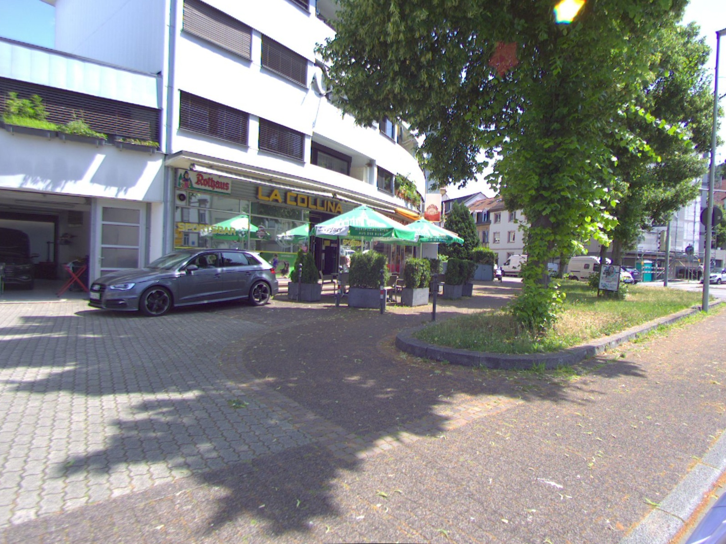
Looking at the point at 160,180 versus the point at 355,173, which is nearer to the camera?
the point at 160,180

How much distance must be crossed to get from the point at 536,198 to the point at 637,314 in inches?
176

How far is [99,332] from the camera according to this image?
24.3ft

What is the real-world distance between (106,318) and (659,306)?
43.7ft

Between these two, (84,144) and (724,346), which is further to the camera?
(84,144)

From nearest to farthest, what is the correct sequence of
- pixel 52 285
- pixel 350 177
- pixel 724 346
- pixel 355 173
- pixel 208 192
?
pixel 724 346 → pixel 208 192 → pixel 52 285 → pixel 350 177 → pixel 355 173

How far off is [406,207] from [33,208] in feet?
55.0

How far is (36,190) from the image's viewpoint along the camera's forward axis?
1150cm

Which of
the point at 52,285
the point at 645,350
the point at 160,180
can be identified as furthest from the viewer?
the point at 52,285

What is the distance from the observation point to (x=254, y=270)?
11444 millimetres

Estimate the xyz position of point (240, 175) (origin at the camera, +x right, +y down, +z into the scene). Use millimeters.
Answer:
(-3550, -2710, 13193)

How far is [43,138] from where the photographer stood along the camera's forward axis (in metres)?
11.1

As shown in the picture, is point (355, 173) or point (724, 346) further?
point (355, 173)

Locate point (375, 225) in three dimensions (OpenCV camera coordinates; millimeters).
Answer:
(369, -1244, 12629)

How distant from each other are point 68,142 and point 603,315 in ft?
44.0

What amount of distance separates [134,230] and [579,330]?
11.6 meters

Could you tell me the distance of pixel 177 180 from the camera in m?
12.8

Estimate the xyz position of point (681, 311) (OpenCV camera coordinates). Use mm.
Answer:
(8313, 996, 11434)

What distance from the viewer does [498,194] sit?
27.5ft

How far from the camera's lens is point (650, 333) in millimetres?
8344

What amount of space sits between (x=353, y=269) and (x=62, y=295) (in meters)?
7.99

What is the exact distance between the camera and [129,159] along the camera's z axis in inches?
477

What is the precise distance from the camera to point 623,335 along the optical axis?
7644mm
